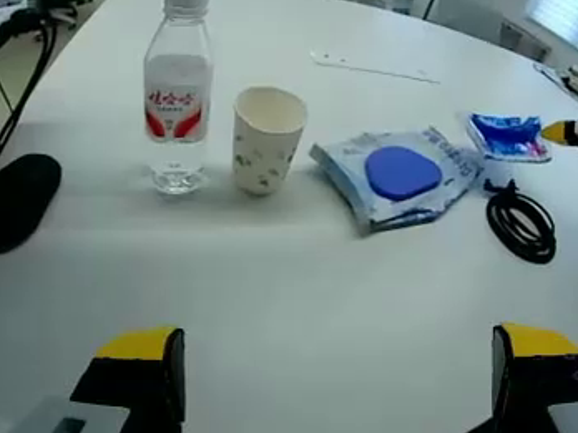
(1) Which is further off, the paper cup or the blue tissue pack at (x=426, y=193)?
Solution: The blue tissue pack, it's more distant.
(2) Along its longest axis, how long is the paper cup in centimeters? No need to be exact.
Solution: It's about 10 cm long.
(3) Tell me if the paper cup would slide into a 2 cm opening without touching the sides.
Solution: No.
